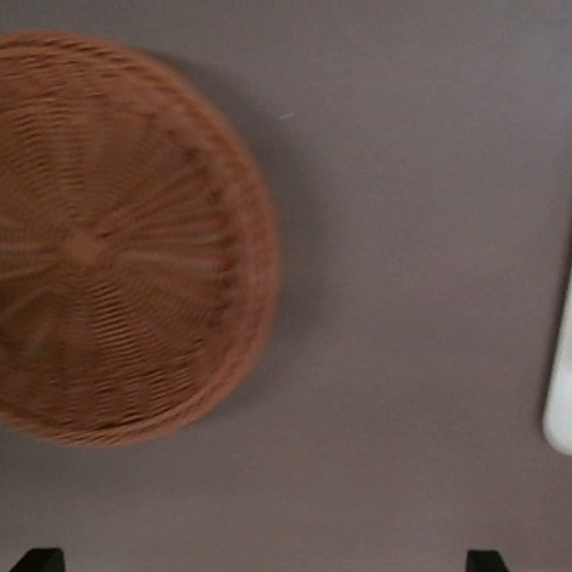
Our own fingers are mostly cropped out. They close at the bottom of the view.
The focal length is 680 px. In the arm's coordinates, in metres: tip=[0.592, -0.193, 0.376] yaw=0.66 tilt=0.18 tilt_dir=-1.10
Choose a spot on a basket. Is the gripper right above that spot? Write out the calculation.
Basket: pixel (67, 235)
Going straight down, the gripper lands at: (318, 248)
Gap right in the picture: about -0.188 m
Gap up in the picture: about 0.012 m
Picture right, in the arm's axes = (cos(yaw), sin(yaw)) = (cos(0.66), sin(0.66)) = (0.790, 0.613)
Picture up, in the arm's axes = (-sin(yaw), cos(yaw)) = (-0.613, 0.790)
Move = gap right * picture right + gap up * picture up = -0.188 * (0.790, 0.613) + 0.012 * (-0.613, 0.790) = (-0.156, -0.106) m
Target = tip + move = (0.592, -0.193) + (-0.156, -0.106) = (0.436, -0.299) m
Distance to move = sqrt((-0.156)^2 + (-0.106)^2) = 0.189 m
Lined up (within 0.02 m)? 0.189 >= 0.02, so no
